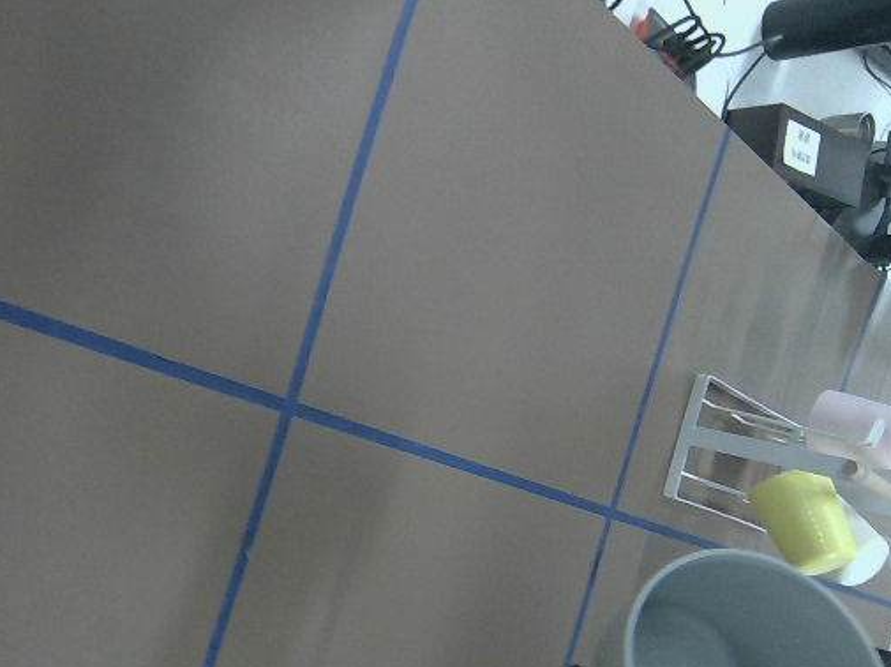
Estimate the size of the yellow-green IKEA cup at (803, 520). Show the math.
True span ≈ 9.3 cm
Edges: (783, 473), (826, 570)
Span in pixels = √((826 − 783)² + (570 − 473)²) = 106 px
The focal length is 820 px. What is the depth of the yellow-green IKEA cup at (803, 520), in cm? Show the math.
Depth = focal length × true span / span in pixels = 820 × 9.3 / 106 = 71.9 cm
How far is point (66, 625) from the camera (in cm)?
49.6
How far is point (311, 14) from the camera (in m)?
0.528
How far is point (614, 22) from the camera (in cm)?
69.1
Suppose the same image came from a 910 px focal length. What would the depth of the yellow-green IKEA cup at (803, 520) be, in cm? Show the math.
Depth = focal length × true span / span in pixels = 910 × 9.3 / 106 = 79.8 cm
